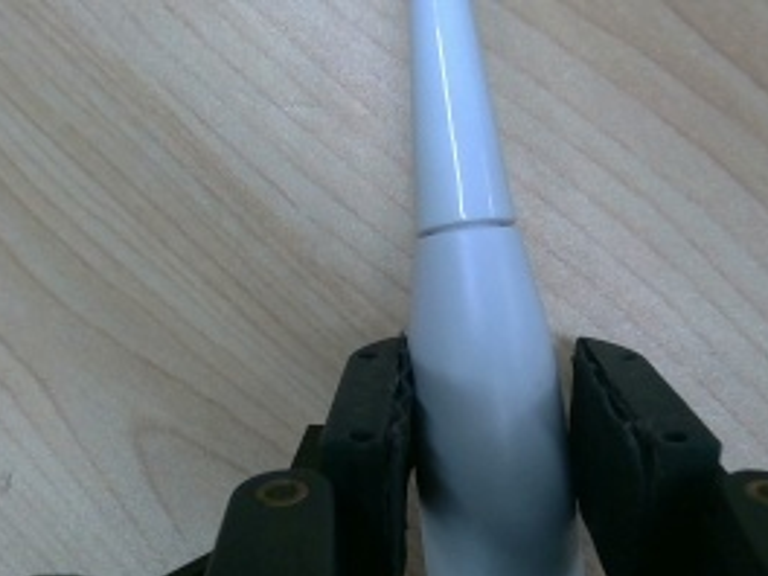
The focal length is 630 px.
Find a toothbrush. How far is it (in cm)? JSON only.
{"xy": [504, 574], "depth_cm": 8.2}
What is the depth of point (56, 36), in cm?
11.1
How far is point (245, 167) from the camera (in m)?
0.11
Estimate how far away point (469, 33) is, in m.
0.09
